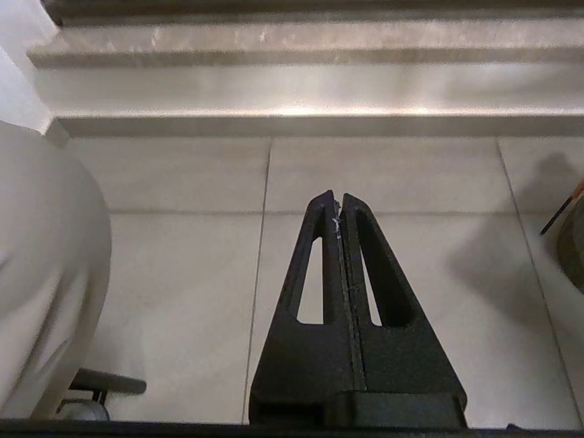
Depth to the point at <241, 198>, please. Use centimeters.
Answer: 98.2 cm
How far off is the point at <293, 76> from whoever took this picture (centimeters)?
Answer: 92.9 cm
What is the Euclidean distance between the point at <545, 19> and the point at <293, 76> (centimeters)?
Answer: 55.5 cm
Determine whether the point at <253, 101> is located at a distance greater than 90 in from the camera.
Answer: no
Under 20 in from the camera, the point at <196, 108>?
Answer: no
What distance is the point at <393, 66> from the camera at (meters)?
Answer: 0.886 m
